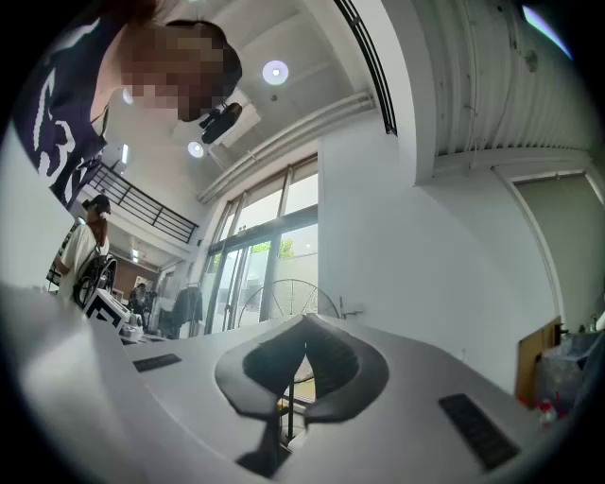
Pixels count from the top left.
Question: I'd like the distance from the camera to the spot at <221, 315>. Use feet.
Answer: 8.6 feet.

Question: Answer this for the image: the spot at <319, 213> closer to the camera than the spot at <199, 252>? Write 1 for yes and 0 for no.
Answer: 1

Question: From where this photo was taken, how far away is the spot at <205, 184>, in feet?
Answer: 16.3 feet.

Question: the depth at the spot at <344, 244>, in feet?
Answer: 5.0 feet.

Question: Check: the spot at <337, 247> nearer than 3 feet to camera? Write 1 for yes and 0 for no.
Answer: 0

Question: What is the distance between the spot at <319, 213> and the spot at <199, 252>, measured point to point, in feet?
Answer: 13.0 feet.

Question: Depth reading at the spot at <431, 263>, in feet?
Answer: 3.3 feet.

